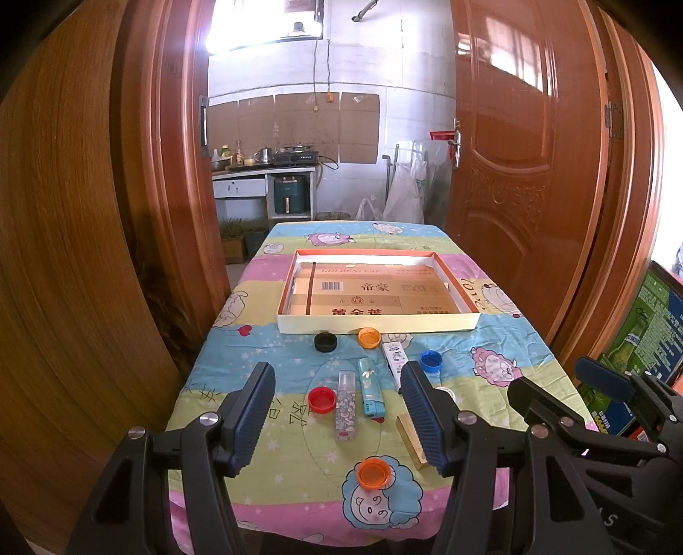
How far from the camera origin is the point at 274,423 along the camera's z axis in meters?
0.24

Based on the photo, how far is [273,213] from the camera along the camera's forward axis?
1.88m

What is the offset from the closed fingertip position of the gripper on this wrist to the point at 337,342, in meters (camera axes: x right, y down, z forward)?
(-0.003, 0.024, 0.216)

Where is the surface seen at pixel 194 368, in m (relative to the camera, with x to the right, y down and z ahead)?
(-0.193, 0.092, 0.301)

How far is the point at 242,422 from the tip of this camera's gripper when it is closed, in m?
0.07

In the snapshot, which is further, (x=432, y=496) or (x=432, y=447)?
(x=432, y=496)

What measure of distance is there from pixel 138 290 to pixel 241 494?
22.9 cm

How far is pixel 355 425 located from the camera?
0.819 ft

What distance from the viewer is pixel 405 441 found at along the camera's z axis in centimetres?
22.7

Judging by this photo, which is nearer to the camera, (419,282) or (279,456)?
(279,456)

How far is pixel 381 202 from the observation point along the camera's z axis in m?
2.17

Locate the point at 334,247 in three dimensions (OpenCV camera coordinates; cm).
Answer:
(-1.3, -12.6, 64.1)

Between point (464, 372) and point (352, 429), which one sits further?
point (464, 372)

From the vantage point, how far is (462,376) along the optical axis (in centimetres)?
29.4

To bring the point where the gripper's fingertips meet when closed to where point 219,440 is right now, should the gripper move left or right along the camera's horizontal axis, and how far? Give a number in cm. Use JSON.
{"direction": "left", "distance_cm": 3.8}

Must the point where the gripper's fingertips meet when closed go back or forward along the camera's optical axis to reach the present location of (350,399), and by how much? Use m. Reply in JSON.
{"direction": "forward", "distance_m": 0.128}

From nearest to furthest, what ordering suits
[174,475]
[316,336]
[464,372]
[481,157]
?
1. [174,475]
2. [464,372]
3. [316,336]
4. [481,157]

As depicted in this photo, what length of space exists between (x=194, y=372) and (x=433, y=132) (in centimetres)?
203.8

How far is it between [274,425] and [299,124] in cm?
231.0

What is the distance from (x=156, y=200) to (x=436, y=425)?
0.34m

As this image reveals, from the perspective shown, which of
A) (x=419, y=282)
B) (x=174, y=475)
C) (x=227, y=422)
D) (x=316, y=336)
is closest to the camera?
(x=227, y=422)

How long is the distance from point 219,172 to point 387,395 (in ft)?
6.28

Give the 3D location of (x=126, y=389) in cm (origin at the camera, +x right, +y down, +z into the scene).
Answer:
(-21.5, 9.2, 18.7)

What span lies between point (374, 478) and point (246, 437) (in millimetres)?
177

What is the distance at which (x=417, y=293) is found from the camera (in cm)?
45.1

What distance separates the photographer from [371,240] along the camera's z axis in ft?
2.22

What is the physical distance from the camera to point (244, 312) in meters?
0.40
